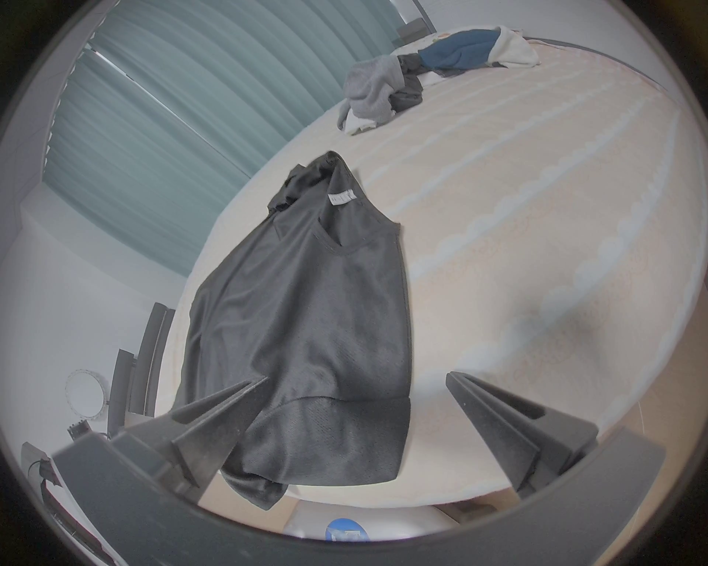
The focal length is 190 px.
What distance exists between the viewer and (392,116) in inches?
11.40

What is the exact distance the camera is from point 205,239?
166.5cm

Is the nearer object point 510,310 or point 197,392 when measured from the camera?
point 510,310

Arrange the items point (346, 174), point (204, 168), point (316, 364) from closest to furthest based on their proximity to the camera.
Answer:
point (316, 364) < point (346, 174) < point (204, 168)

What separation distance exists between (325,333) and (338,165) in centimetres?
21.6

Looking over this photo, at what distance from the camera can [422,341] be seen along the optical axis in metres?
0.11

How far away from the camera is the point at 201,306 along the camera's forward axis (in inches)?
15.87

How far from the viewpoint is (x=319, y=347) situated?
0.15 meters

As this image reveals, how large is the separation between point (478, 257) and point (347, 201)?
162 mm

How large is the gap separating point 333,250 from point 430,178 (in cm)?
12.5

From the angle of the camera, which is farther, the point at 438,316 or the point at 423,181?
the point at 423,181

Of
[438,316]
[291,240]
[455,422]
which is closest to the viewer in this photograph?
[455,422]

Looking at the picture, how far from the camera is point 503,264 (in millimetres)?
103

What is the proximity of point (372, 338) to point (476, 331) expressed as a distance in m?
0.07

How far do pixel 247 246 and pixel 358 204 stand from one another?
0.27m

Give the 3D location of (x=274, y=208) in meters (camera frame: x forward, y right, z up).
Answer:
(0.322, -0.145, 0.139)

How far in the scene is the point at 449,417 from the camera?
3.38 inches

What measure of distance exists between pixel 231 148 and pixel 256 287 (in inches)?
61.69

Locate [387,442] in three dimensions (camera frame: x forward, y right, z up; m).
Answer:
(0.089, 0.020, -0.091)

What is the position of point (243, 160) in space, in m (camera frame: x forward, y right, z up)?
(1.223, -0.869, 0.974)

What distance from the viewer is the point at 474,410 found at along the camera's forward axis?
6.2 centimetres

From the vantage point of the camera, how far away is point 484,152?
146 mm

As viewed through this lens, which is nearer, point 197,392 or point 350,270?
point 350,270
